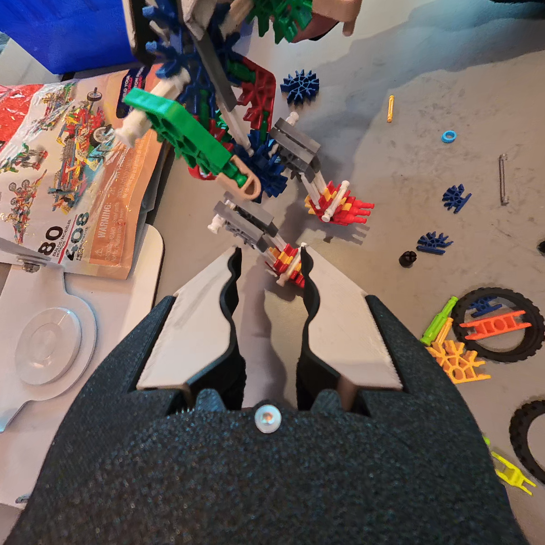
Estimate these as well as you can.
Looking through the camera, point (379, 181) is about 18.6 centimeters away.
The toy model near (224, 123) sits 10.4 centimeters from the camera.
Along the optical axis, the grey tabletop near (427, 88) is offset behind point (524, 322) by 5.8 centimeters.
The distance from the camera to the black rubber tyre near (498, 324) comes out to 14.0 centimeters.
